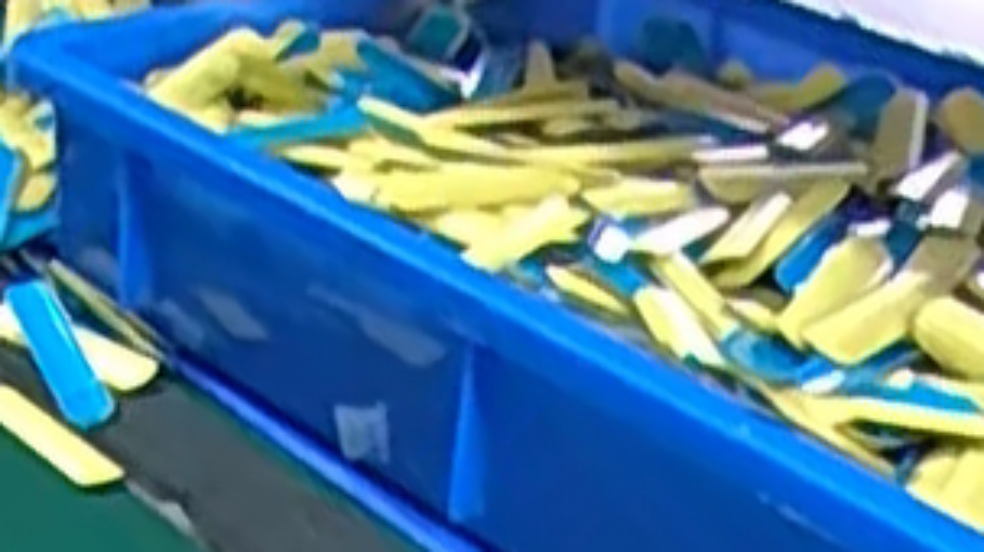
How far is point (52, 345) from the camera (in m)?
0.64
